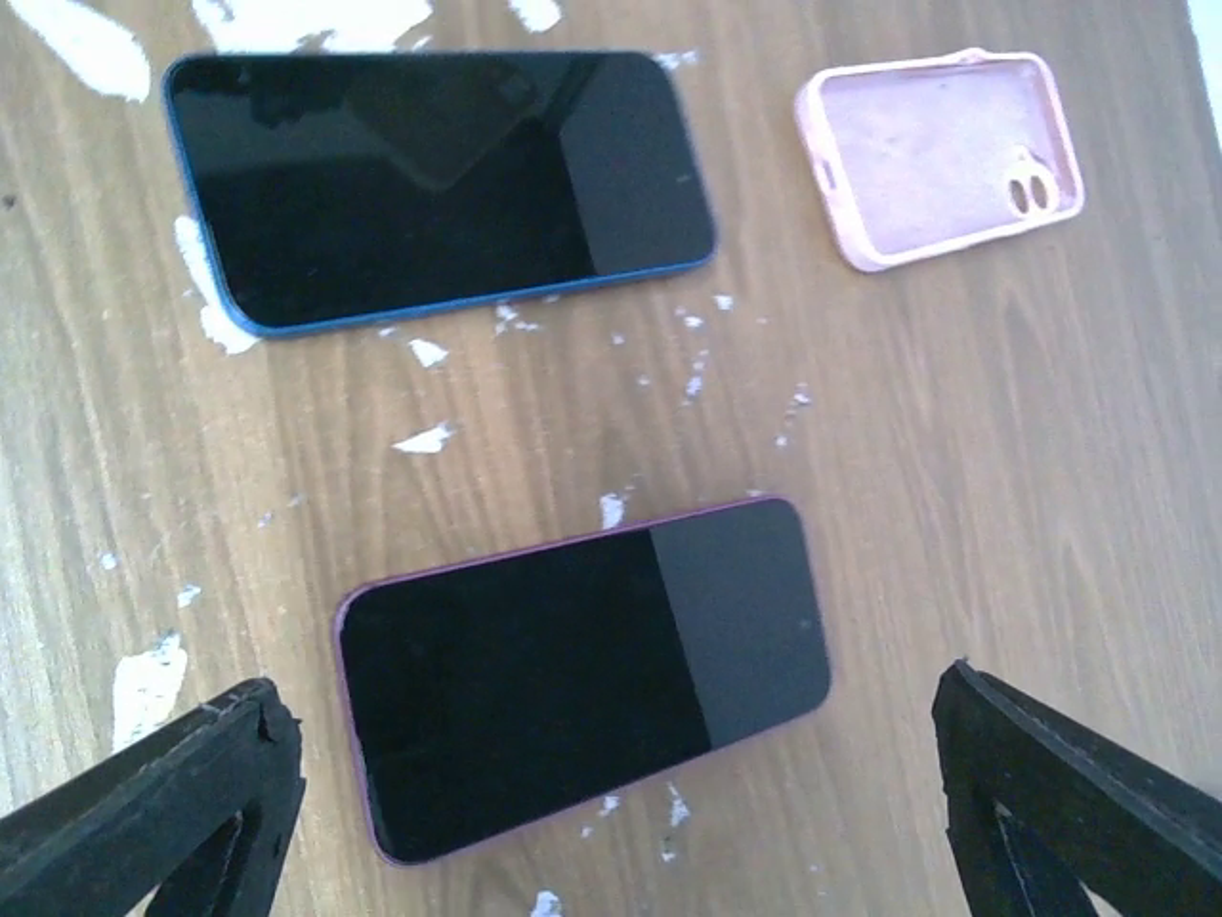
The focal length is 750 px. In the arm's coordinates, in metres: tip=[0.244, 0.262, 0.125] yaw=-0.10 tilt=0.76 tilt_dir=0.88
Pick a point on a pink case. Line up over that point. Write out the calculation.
Pink case: pixel (940, 153)
Going straight down, the gripper lands at: (423, 647)
Gap right in the picture ≈ 0.206 m
Gap up in the picture ≈ 0.188 m
Picture right, in the arm's axes = (cos(yaw), sin(yaw)) = (cos(-0.10), sin(-0.10)) = (0.995, -0.100)
Picture up, in the arm's axes = (-sin(yaw), cos(yaw)) = (0.100, 0.995)
Move = gap right × picture right + gap up × picture up = 0.206 × (0.995, -0.100) + 0.188 × (0.100, 0.995) = (0.224, 0.166) m
New position = tip + move = (0.244, 0.262) + (0.224, 0.166) = (0.468, 0.428) m
Distance to move = √(0.224² + 0.166²) = 0.279 m
Already lined up (within 0.02 m)? 0.279 ≥ 0.02, so no
